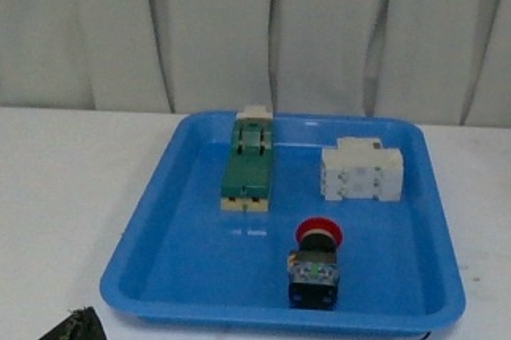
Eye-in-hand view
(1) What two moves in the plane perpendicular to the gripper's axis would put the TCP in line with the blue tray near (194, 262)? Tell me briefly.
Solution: Go 8.9 cm to the left and 25.3 cm down.
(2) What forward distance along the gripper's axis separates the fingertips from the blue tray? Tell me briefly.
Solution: Estimated 34.9 cm.
